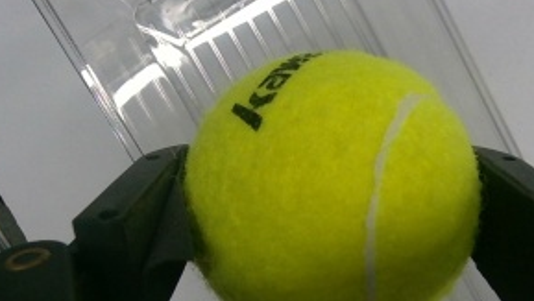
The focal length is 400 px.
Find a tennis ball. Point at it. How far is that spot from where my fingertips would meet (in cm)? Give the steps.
Where the fingertips would meet: at (326, 180), depth ≈ 10.8 cm
Tennis ball: at (331, 180), depth ≈ 6.5 cm
Forward = object depth - fingertip depth = 6.5 - 10.8 = -4.3 cm
Right of the fingertips ≈ -0.1 cm
Down from the fingertips ≈ 0.2 cm
Total distance = sqrt(forward^2 + right^2 + down^2) = sqrt((-4.3)^2 + (-0.1)^2 + 0.2^2) = 4.3 cm
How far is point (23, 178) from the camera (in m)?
0.201
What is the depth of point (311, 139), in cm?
6.7
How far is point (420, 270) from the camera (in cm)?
7.3
